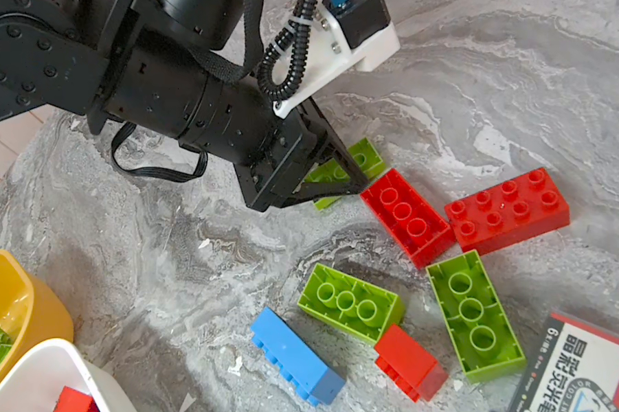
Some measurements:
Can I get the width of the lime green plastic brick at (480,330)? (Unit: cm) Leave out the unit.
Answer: 3.2
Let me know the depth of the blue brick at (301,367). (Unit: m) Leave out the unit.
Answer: 0.290
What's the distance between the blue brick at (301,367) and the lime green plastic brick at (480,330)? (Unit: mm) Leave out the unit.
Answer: 107
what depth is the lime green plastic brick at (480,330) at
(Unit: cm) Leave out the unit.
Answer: 26.1
